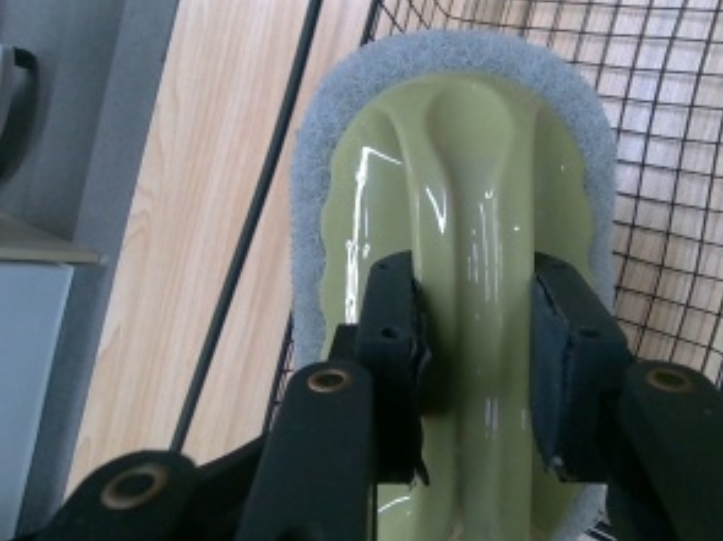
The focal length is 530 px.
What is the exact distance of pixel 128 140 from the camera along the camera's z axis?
136.9 cm

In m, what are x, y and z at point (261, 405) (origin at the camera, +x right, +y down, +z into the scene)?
(-0.058, 0.079, 0.318)

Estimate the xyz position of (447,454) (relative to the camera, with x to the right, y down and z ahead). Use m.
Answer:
(0.015, 0.031, 0.088)

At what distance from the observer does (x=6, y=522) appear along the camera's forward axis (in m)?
1.39

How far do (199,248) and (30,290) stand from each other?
1.14m

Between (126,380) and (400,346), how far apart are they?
35.7 centimetres

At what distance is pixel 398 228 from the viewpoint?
9.8 centimetres

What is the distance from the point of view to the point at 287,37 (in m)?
0.32

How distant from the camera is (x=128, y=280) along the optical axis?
386 mm

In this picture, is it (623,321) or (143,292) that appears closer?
(623,321)

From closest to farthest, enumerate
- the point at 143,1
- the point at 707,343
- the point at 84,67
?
the point at 707,343, the point at 143,1, the point at 84,67

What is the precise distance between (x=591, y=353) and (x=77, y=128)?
1.67m

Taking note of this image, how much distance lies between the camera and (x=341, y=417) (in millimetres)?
65

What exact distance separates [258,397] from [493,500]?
0.813 feet

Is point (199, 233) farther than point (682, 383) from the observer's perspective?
Yes

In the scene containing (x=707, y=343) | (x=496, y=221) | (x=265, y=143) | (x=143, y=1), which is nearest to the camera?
(x=496, y=221)

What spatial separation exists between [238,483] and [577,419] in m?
0.05

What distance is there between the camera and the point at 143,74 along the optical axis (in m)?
1.35

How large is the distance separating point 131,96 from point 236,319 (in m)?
1.24

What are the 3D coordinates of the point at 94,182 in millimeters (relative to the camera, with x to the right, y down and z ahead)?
(-681, -227, 1437)

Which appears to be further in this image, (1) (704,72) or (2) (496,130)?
(1) (704,72)

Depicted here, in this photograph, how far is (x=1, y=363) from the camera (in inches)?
50.41

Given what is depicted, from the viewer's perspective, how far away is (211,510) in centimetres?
6.5
